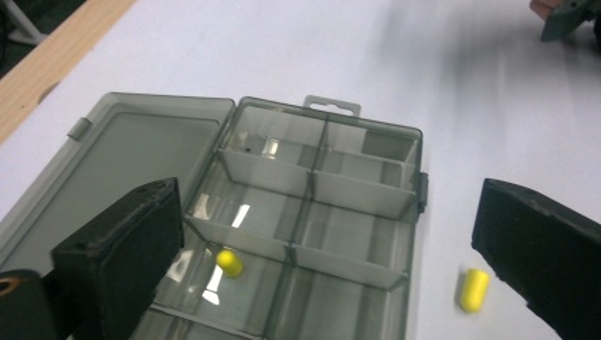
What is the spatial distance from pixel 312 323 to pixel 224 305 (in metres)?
0.056

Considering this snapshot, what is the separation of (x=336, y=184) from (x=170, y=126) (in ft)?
0.508

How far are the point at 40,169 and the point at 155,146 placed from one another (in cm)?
9.8

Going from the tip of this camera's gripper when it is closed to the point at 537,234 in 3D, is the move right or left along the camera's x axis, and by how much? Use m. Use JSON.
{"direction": "right", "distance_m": 0.046}

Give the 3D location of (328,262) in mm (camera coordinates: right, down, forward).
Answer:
(16, 53, 176)

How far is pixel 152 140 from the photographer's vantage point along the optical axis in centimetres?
25.7

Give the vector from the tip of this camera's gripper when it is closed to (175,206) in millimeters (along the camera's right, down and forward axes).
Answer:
(-43, 2, -32)

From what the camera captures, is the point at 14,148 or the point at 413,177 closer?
the point at 413,177

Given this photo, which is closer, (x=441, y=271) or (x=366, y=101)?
(x=441, y=271)

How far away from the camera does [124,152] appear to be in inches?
9.99

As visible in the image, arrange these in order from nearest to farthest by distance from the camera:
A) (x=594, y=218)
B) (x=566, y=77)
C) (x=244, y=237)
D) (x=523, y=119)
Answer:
(x=244, y=237) < (x=594, y=218) < (x=523, y=119) < (x=566, y=77)

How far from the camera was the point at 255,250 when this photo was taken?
197 mm

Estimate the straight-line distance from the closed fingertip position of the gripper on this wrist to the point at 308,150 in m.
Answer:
0.136

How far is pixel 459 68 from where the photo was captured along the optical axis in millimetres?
292

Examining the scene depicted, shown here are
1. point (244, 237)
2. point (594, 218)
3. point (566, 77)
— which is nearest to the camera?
point (244, 237)

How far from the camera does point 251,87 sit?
0.291m

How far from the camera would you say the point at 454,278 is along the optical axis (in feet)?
0.648

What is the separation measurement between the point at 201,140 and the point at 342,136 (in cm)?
11.4

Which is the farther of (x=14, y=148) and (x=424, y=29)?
(x=424, y=29)

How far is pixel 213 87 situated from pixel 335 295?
215 mm

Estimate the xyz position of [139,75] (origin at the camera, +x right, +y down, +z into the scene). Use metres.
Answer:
(-0.161, -0.095, 0.306)

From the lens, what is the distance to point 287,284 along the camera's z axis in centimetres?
19.2

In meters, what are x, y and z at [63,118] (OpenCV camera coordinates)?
(-0.220, -0.048, 0.282)

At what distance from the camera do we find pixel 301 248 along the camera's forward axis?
6.60 inches

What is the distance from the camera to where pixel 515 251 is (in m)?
0.077

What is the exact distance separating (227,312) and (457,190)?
182mm

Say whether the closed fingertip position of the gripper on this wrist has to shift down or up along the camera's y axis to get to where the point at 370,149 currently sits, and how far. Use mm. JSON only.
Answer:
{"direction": "up", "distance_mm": 23}
